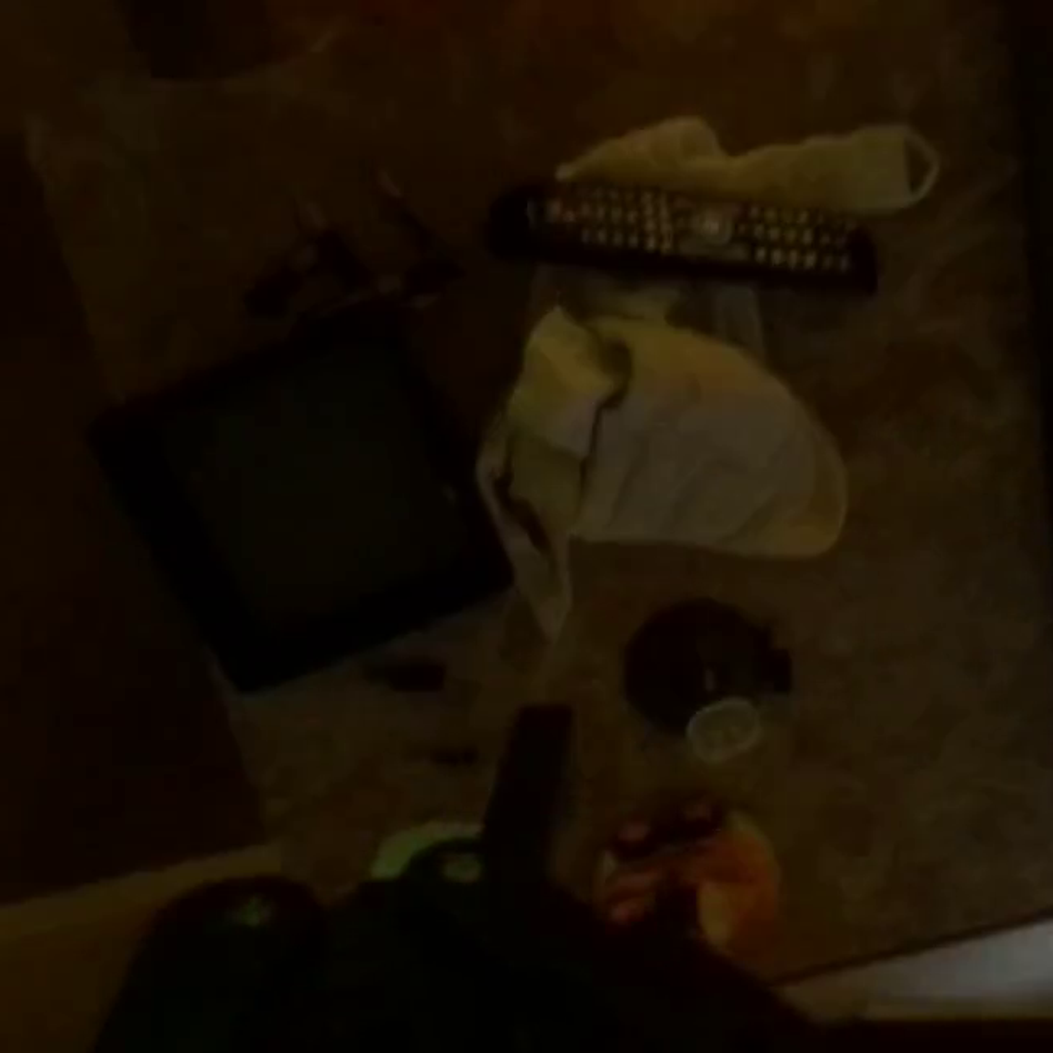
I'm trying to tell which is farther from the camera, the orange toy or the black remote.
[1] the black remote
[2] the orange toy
2
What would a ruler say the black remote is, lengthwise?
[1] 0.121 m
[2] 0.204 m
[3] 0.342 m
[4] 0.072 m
2
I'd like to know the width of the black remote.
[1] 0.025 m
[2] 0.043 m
2
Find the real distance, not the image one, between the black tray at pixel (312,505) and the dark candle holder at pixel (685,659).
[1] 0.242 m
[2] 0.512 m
1
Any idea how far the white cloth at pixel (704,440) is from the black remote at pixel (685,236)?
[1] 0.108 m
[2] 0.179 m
1
